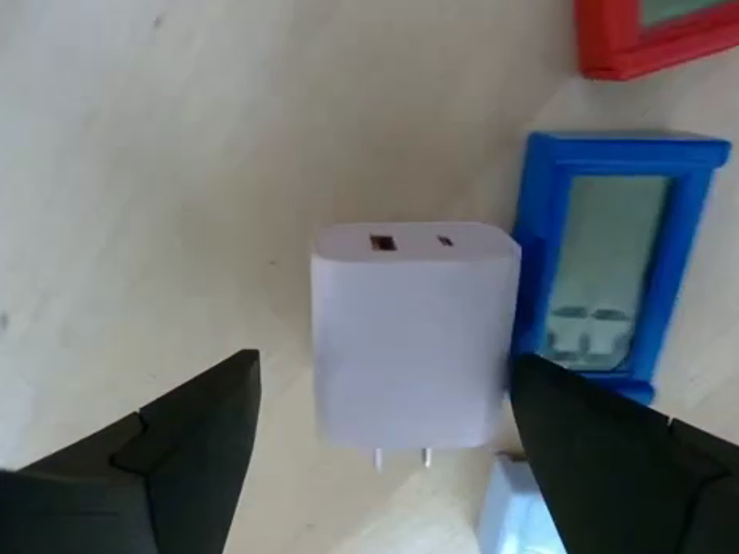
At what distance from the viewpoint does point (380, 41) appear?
0.105 meters

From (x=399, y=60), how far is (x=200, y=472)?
0.285ft

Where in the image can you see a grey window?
(610, 271)

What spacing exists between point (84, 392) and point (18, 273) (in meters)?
0.036

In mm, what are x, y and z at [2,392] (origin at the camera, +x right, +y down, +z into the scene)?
(-97, 31, 128)

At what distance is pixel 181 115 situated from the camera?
10.7 centimetres

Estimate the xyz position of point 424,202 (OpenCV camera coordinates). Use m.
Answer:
(0.012, -0.017, 0.119)

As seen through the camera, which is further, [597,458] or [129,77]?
[129,77]

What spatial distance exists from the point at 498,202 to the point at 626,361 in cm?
5.0

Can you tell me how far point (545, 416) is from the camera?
0.303 ft

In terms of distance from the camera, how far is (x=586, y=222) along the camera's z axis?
113 mm

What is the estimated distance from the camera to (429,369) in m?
0.105

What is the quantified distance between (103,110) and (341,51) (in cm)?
5.2

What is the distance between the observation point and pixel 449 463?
15.0 centimetres

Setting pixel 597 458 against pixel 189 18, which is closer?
pixel 597 458

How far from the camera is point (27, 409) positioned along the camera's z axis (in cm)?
13.1

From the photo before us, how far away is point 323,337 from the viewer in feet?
0.333

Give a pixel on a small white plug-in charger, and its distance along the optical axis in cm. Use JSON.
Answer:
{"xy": [412, 336], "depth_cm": 10.2}

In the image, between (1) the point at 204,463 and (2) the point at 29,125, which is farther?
(2) the point at 29,125
